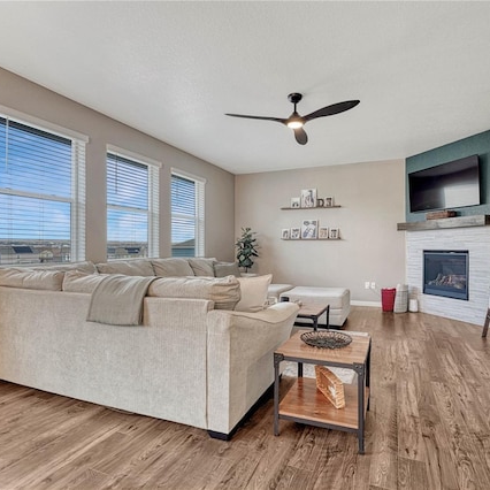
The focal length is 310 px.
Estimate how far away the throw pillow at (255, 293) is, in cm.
199.0
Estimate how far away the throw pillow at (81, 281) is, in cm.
216.0
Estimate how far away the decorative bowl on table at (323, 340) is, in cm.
192.9
